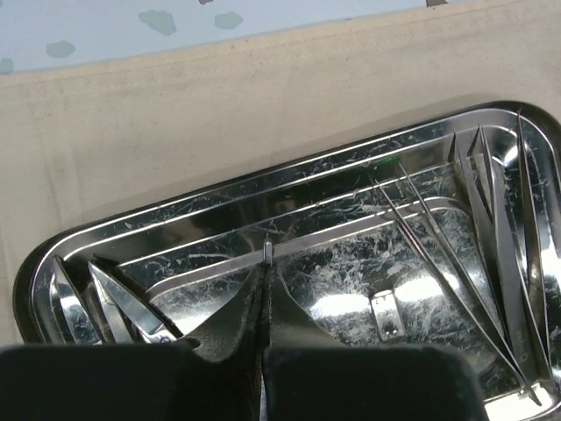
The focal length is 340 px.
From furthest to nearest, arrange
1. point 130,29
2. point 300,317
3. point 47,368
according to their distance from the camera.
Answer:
1. point 130,29
2. point 300,317
3. point 47,368

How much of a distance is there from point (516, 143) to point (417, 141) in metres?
0.044

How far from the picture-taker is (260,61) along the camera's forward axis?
0.145 m

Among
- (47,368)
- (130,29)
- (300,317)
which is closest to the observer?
(47,368)

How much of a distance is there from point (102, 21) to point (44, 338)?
0.137 m

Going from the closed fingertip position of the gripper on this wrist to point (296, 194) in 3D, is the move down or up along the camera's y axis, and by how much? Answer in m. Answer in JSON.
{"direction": "up", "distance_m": 0.033}

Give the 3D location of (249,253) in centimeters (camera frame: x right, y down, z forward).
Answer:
(-1.6, 1.8, 15.2)

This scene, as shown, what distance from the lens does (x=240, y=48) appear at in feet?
0.471

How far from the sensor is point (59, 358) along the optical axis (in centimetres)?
3.2

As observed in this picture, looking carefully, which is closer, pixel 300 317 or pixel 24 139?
pixel 300 317

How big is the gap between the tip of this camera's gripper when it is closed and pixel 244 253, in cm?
1.3

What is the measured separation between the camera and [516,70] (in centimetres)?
14.9

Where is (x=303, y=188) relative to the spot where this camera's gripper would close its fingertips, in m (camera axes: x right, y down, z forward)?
(0.016, -0.035, 0.001)

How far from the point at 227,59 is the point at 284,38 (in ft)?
0.085

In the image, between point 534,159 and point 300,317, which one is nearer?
point 300,317

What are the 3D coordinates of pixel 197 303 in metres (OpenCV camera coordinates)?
(-0.040, 0.040, 0.153)

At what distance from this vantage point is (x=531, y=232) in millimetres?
152

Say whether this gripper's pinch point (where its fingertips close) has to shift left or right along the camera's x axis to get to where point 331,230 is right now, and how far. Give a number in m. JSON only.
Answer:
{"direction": "right", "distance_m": 0.028}

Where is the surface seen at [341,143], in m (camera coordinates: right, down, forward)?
(0.024, -0.031, 0.149)

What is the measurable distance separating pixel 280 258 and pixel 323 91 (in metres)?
0.075

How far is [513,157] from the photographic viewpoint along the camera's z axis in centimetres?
14.9

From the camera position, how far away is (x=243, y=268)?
0.152 metres

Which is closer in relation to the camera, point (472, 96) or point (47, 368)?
point (47, 368)

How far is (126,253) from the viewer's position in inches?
5.90

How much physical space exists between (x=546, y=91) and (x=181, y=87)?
0.160m

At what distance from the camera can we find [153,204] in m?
0.147
